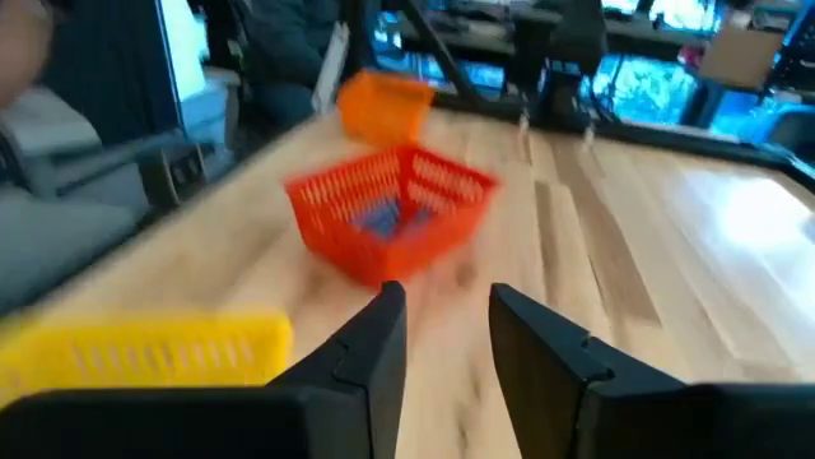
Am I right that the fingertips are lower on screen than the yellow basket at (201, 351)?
no
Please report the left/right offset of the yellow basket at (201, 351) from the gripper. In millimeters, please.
left: 111 mm
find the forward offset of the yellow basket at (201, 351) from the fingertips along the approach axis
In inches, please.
2.5 in
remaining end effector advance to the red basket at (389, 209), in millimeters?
276 mm
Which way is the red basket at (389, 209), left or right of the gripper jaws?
left
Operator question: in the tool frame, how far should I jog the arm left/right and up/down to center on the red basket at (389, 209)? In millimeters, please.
left: 36 mm, down: 64 mm
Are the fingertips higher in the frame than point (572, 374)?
yes
